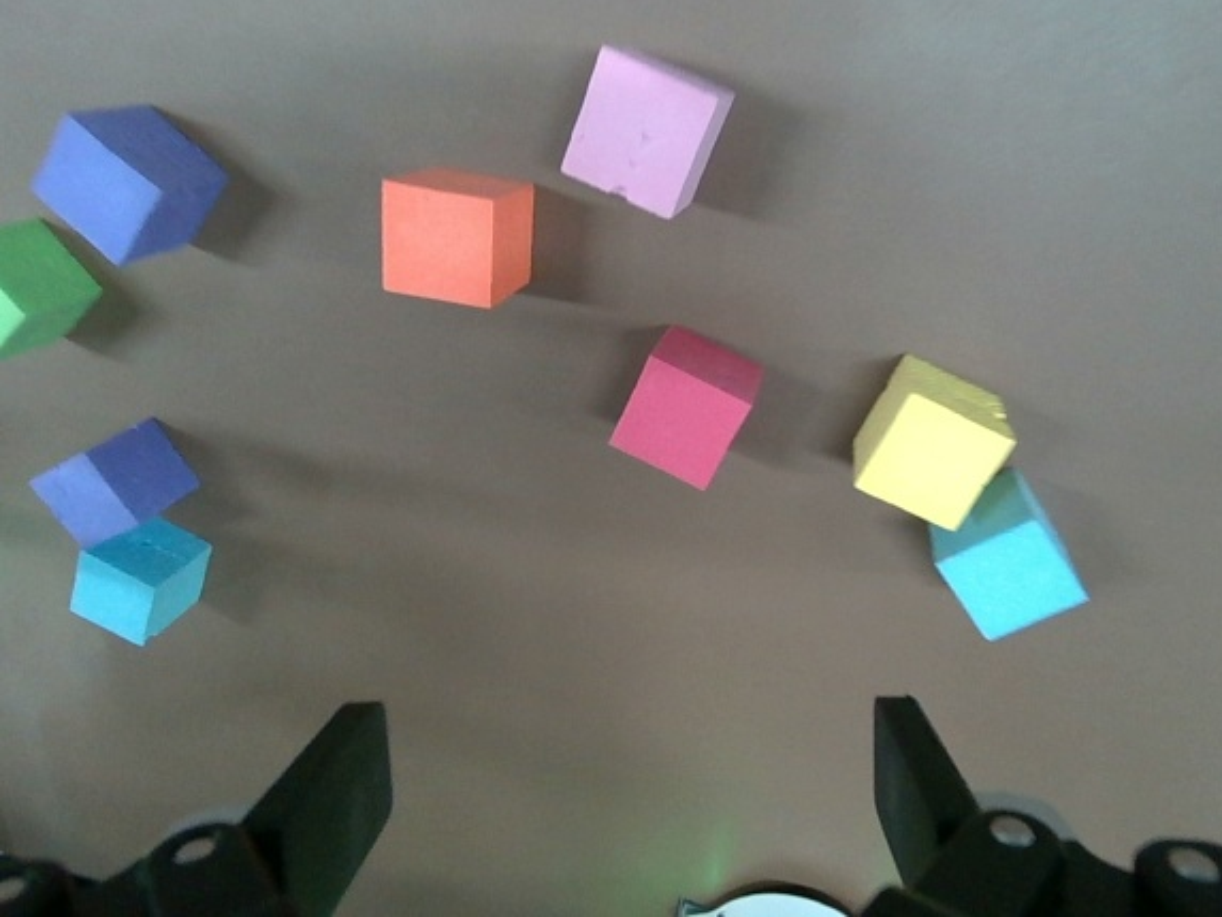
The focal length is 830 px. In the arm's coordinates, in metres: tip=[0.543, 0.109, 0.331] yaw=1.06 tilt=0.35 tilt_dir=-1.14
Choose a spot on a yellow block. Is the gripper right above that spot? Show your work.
Yellow block: at (935, 438)
Going straight down, the gripper lands at: (785, 288)
Gap right in the picture ≈ 0.084 m
Gap up in the picture ≈ -0.060 m
Picture right, in the arm's axes = (cos(yaw), sin(yaw)) = (cos(1.06), sin(1.06)) = (0.489, 0.872)
Picture up, in the arm's axes = (-sin(yaw), cos(yaw)) = (-0.872, 0.489)
Move = gap right × picture right + gap up × picture up = 0.084 × (0.489, 0.872) + (-0.060) × (-0.872, 0.489) = (0.093, 0.044) m
Target = tip + move = (0.543, 0.109) + (0.093, 0.044) = (0.636, 0.153) m
Distance to move = √(0.093² + 0.044²) = 0.103 m
Lined up (within 0.02 m)? 0.103 ≥ 0.02, so no
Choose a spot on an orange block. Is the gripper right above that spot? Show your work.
Orange block: at (457, 224)
Going straight down, the gripper lands at: (785, 288)
Gap right in the picture ≈ -0.164 m
Gap up in the picture ≈ 0.043 m
Picture right, in the arm's axes = (cos(yaw), sin(yaw)) = (cos(1.06), sin(1.06)) = (0.489, 0.872)
Picture up, in the arm's axes = (-sin(yaw), cos(yaw)) = (-0.872, 0.489)
Move = gap right × picture right + gap up × picture up = -0.164 × (0.489, 0.872) + 0.043 × (-0.872, 0.489) = (-0.118, -0.122) m
Target = tip + move = (0.543, 0.109) + (-0.118, -0.122) = (0.425, -0.013) m
Distance to move = √((-0.118)² + (-0.122)²) = 0.170 m
Lined up (within 0.02 m)? 0.170 ≥ 0.02, so no
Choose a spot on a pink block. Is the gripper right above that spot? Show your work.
Pink block: at (651, 118)
Going straight down, the gripper lands at: (785, 288)
Gap right in the picture ≈ -0.060 m
Gap up in the picture ≈ 0.095 m
Picture right, in the arm's axes = (cos(yaw), sin(yaw)) = (cos(1.06), sin(1.06)) = (0.489, 0.872)
Picture up, in the arm's axes = (-sin(yaw), cos(yaw)) = (-0.872, 0.489)
Move = gap right × picture right + gap up × picture up = -0.060 × (0.489, 0.872) + 0.095 × (-0.872, 0.489) = (-0.112, -0.006) m
Target = tip + move = (0.543, 0.109) + (-0.112, -0.006) = (0.431, 0.103) m
Distance to move = √((-0.112)² + (-0.006)²) = 0.112 m
Lined up (within 0.02 m)? 0.112 ≥ 0.02, so no
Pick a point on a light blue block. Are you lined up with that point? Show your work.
Light blue block: at (1007, 566)
Going straight down, the gripper lands at: (785, 288)
Gap right in the picture ≈ 0.129 m
Gap up in the picture ≈ -0.132 m
Picture right, in the arm's axes = (cos(yaw), sin(yaw)) = (cos(1.06), sin(1.06)) = (0.489, 0.872)
Picture up, in the arm's axes = (-sin(yaw), cos(yaw)) = (-0.872, 0.489)
Move = gap right × picture right + gap up × picture up = 0.129 × (0.489, 0.872) + (-0.132) × (-0.872, 0.489) = (0.178, 0.048) m
Target = tip + move = (0.543, 0.109) + (0.178, 0.048) = (0.721, 0.157) m
Distance to move = √(0.178² + 0.048²) = 0.184 m
Lined up (within 0.02 m)? 0.184 ≥ 0.02, so no
